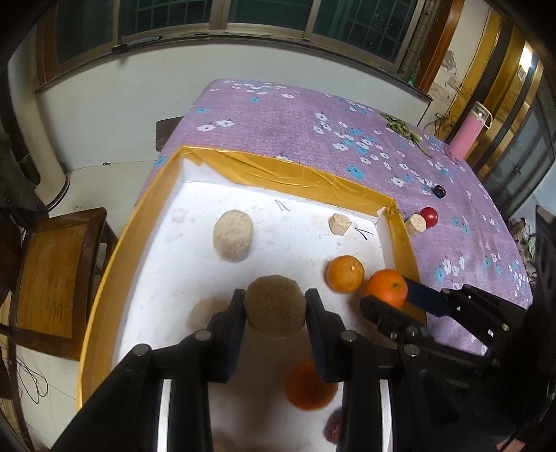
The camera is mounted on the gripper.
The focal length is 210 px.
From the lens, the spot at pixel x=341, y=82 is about 93.2 cm away.
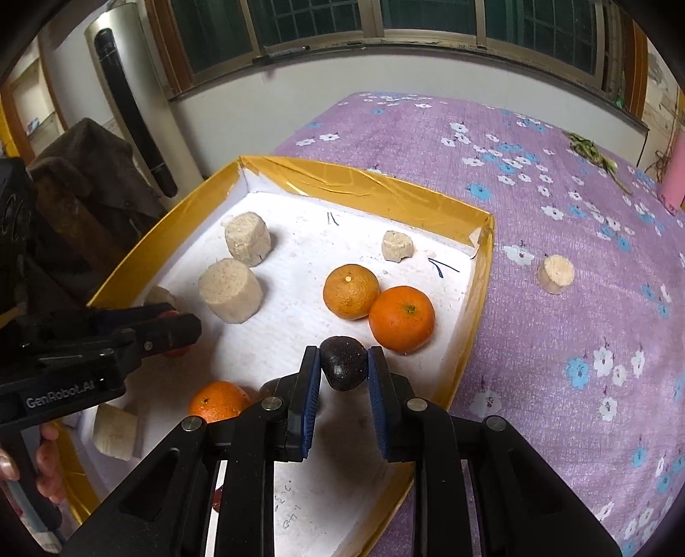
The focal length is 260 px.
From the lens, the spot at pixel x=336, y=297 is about 14.1 cm away.
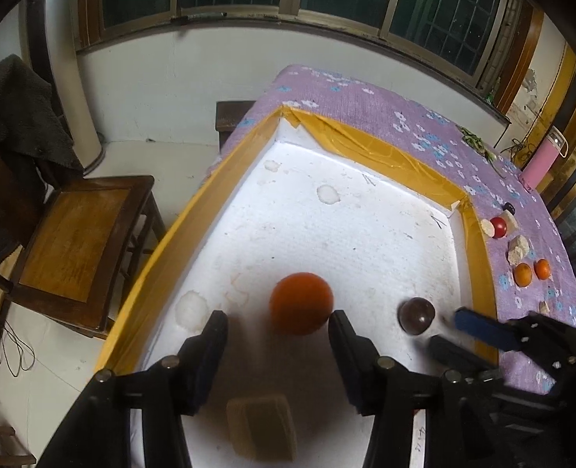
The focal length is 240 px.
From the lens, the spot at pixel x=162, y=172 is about 124.6 cm away.
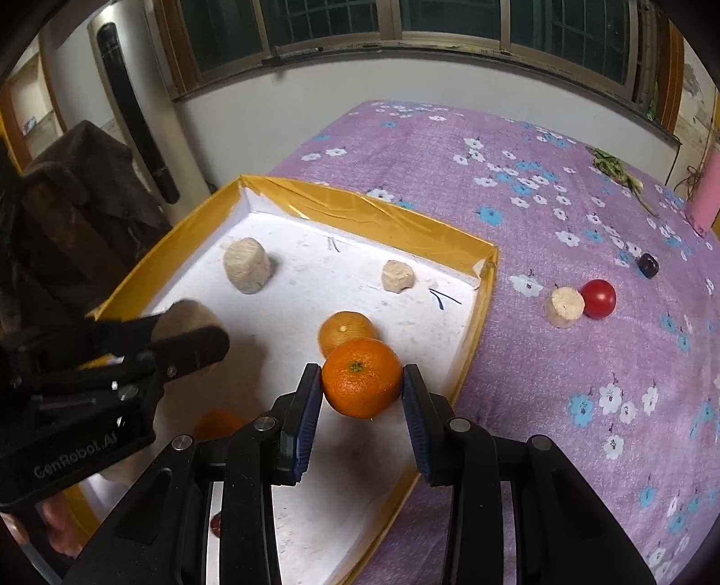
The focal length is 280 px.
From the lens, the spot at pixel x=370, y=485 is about 11.8 cm away.
